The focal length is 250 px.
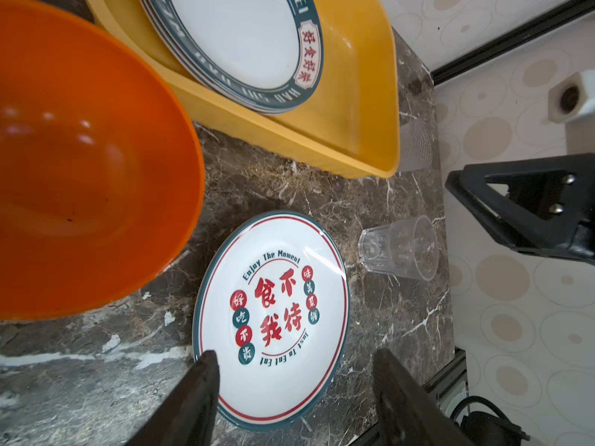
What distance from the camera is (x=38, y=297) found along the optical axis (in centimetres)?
9.7

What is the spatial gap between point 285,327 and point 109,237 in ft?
0.631

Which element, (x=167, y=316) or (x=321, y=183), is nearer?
(x=167, y=316)

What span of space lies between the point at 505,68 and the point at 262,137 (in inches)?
29.97

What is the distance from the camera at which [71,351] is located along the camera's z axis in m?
0.165

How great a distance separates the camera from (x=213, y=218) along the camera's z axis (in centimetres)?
23.8

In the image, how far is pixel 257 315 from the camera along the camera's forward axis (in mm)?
251

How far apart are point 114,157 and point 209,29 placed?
15.3 centimetres

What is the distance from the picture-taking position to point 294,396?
0.259m

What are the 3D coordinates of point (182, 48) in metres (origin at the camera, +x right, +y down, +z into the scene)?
(-0.089, -0.127, 0.194)

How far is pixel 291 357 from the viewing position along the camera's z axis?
0.901 ft

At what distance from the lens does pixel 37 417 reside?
0.152m

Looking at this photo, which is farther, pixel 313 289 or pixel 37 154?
pixel 313 289

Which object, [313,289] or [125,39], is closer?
[125,39]

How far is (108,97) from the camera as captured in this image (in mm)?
128

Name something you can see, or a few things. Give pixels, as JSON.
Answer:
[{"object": "frosted greyish cup", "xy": [417, 145]}]

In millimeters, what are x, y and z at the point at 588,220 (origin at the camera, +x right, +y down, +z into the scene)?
(201, -2, 175)

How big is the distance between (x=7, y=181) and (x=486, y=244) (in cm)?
82.2
